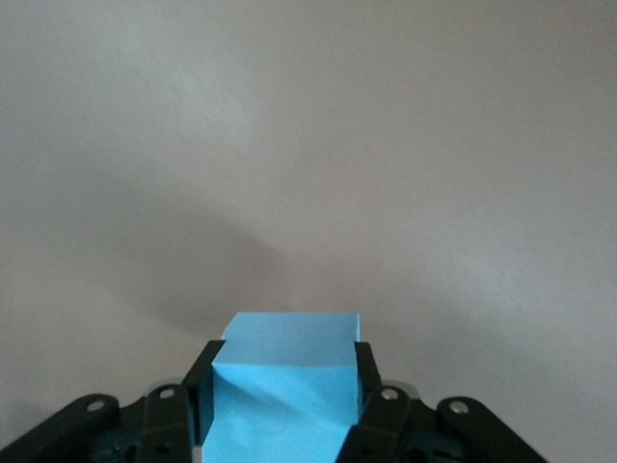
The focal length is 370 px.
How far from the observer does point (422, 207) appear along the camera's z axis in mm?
265

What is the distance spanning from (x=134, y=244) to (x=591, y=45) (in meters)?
0.344

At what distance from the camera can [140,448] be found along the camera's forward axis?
8.4 cm

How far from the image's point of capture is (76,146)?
253 mm

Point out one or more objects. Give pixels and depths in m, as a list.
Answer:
- held cube (285, 395): 0.127 m
- table (289, 146): 0.257 m

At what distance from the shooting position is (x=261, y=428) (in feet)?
0.422

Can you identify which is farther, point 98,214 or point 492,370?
point 492,370

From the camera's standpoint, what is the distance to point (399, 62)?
0.251 meters

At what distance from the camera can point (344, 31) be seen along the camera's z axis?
0.248 metres

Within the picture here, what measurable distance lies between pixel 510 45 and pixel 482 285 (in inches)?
6.57

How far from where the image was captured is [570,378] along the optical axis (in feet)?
0.934

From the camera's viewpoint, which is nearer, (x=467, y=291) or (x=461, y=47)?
(x=461, y=47)

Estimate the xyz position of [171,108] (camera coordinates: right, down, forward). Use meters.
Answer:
(-0.095, -0.086, 0.251)

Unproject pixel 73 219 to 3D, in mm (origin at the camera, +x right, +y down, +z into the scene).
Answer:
(-166, -11, 259)

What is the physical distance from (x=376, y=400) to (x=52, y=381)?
10.74 inches

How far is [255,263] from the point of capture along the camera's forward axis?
267 mm

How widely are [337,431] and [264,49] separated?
230mm
